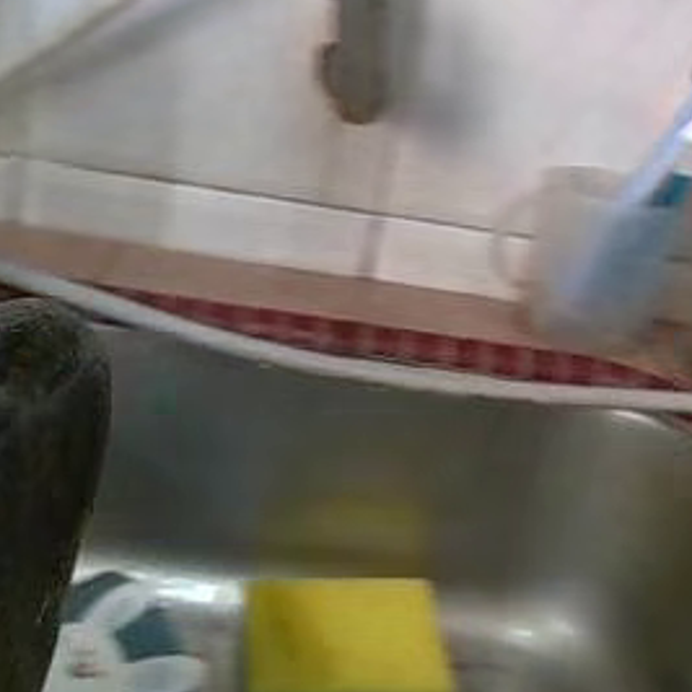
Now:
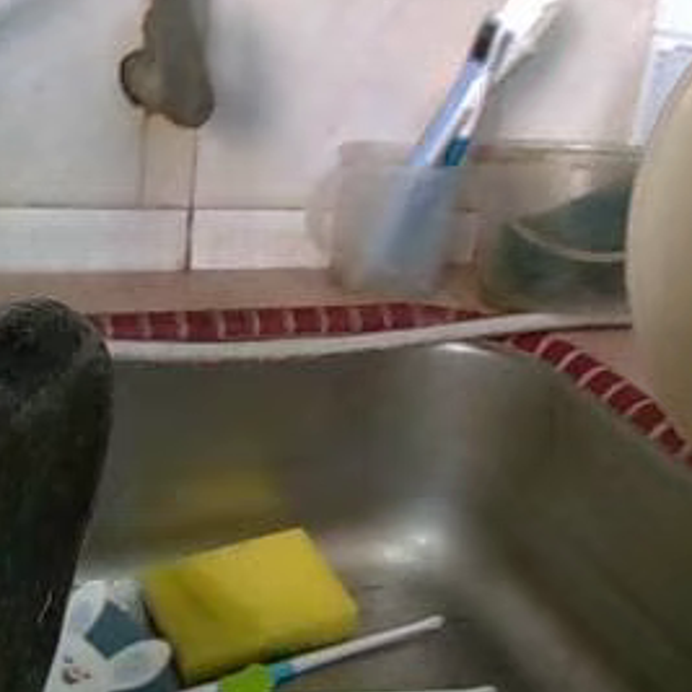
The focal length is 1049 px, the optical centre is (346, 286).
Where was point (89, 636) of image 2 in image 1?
[117, 634]
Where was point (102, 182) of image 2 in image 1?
[288, 173]
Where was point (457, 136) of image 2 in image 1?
[677, 172]
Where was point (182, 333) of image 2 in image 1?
[321, 341]
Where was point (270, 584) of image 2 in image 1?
[364, 632]
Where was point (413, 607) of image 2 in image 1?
out of view
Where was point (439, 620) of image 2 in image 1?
out of view
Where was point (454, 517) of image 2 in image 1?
[607, 611]
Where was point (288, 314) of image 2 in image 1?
[448, 344]
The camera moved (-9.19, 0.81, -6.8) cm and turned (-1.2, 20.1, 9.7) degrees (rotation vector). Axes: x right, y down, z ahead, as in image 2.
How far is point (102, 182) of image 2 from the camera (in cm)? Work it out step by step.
Same point in image 1: (288, 173)
Lens distortion: small
Without the rotation = (288, 173) rotated by (1.2, -20.1, -9.7) degrees = (-127, 185)
Shift in x = -127 - 102 = -229 px
Pixels from centre = -127 - 346 = -473 px
Depth = (focal length × move right - pixels from centre × move ahead) / shift = (1049 × (-9.19) - (-473) × (-6.8)) / (-229) = (-9640.31 - 3216.4) / (-229) = -12856.71 / (-229) = 56.1 cm
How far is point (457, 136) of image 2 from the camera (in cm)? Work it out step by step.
Same point in image 1: (677, 172)
Lens distortion: small
Without the rotation = (677, 172) rotated by (1.2, -20.1, -9.7) degrees = (276, 133)
Shift in x = 276 - 457 = -181 px
Pixels from centre = 276 - 346 = -70 px
Depth = (focal length × move right - pixels from centre × move ahead) / shift = (1049 × (-9.19) - (-70) × (-6.8)) / (-181) = (-9640.31 - 476) / (-181) = -10116.31 / (-181) = 55.9 cm
